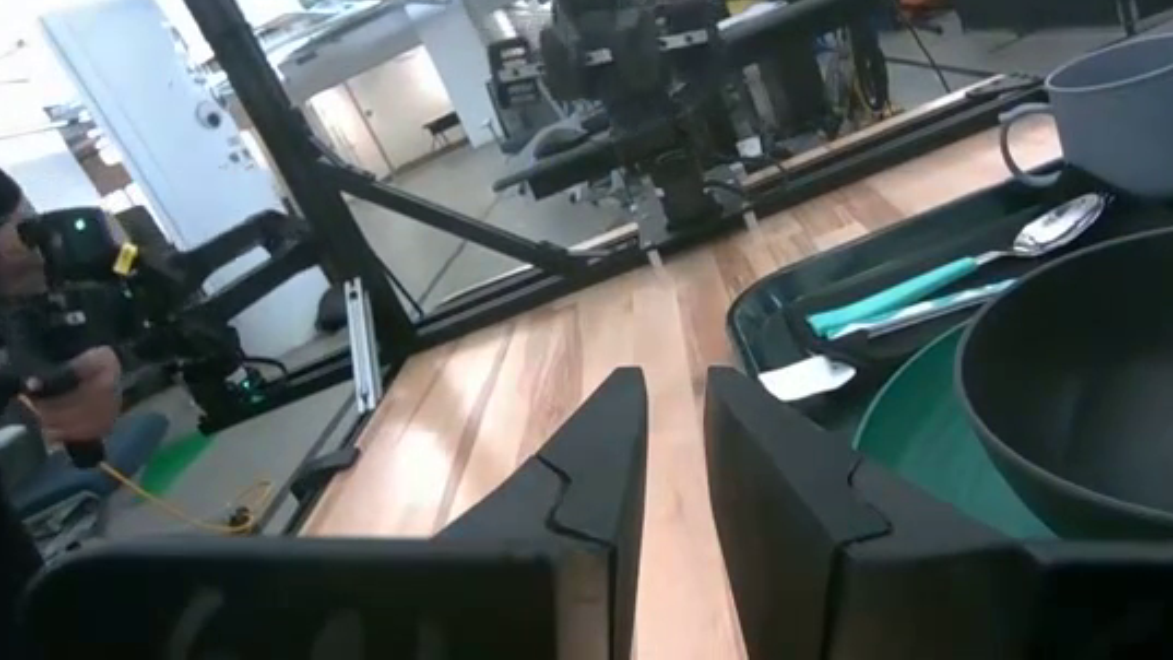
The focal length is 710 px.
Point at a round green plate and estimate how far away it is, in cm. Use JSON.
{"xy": [916, 438], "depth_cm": 31.4}
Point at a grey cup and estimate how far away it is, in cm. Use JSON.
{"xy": [1134, 92], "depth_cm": 42.3}
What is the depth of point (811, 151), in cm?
82.0
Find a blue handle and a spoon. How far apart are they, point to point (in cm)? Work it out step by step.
Blue handle: pixel (828, 322), depth ~ 46.6 cm
Spoon: pixel (1067, 221), depth ~ 44.4 cm
Offset across the image ~ 15.8 cm
Depth offset = 46.6 - 44.4 = 2.2 cm
Straight-line distance = sqrt(offset across the image**2 + depth offset**2) = sqrt(15.8**2 + 2.2**2) = 16.0 cm
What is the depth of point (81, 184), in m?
3.660
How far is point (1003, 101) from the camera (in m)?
0.722
